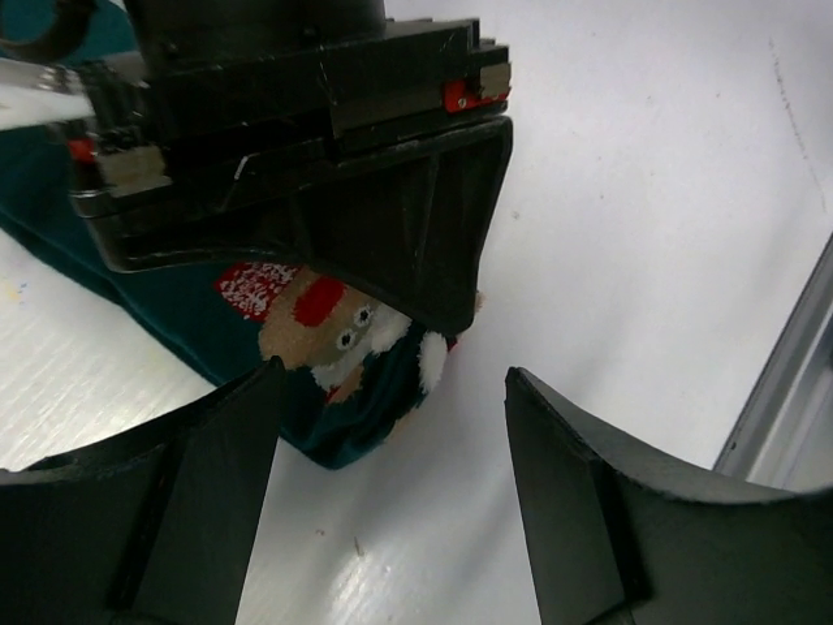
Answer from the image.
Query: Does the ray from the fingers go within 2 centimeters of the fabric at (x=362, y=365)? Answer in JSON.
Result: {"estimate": false}
